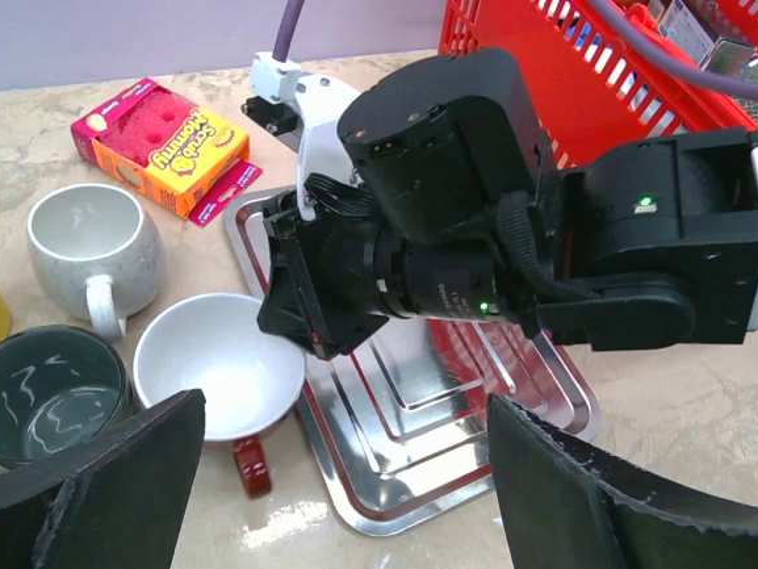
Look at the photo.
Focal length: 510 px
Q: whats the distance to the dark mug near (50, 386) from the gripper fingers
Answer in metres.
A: Looks like 0.299 m.
